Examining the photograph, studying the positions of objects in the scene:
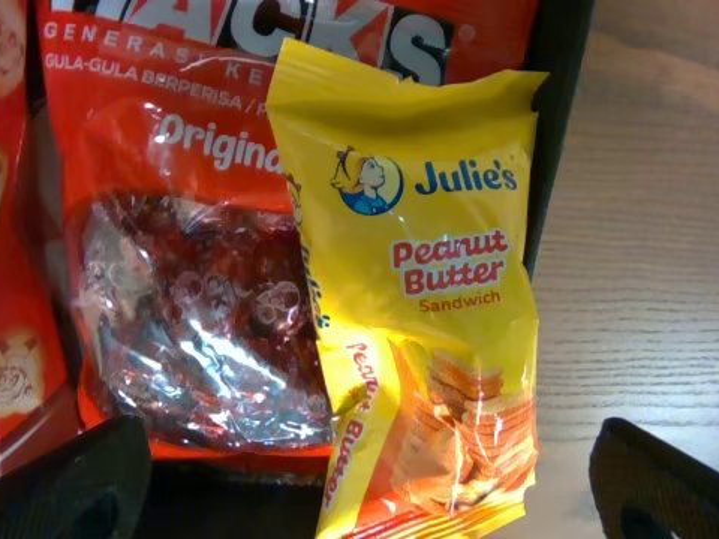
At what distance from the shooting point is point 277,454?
144 mm

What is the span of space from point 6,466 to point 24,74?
0.090m

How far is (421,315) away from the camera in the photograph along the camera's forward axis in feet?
0.312

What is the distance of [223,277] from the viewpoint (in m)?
0.120

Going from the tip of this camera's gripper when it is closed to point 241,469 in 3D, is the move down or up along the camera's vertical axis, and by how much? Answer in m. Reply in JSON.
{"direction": "down", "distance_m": 0.027}

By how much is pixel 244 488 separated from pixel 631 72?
0.210 m

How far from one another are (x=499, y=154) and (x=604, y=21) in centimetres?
12.8

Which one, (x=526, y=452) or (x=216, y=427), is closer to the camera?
(x=526, y=452)

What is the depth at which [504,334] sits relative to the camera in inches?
3.74

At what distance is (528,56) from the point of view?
118mm

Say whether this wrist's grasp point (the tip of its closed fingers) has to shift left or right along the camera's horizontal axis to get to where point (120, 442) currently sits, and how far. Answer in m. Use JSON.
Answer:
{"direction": "left", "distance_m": 0.043}

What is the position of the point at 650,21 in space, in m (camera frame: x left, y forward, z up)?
(-0.114, 0.187, 0.097)

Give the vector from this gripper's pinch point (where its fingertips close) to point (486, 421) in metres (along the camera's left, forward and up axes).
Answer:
(-0.026, 0.004, 0.003)

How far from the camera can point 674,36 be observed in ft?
0.627

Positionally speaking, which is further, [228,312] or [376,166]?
[228,312]

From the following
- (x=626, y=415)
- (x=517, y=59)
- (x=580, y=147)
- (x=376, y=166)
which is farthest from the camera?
(x=626, y=415)

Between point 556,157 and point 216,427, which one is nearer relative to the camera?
point 556,157

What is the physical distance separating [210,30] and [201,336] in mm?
72

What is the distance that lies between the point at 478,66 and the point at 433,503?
0.102 metres

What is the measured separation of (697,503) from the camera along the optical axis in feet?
0.213

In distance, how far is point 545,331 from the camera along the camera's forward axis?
0.225 m

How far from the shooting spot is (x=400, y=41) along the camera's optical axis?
0.114 m

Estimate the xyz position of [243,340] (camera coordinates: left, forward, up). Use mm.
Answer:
(30, 126, -18)

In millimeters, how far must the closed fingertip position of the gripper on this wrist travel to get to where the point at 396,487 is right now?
19

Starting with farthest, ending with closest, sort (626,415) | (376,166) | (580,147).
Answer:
(626,415), (580,147), (376,166)

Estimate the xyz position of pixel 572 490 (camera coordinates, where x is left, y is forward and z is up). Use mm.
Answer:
(-118, 266, -122)

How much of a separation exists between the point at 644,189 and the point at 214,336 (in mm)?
192
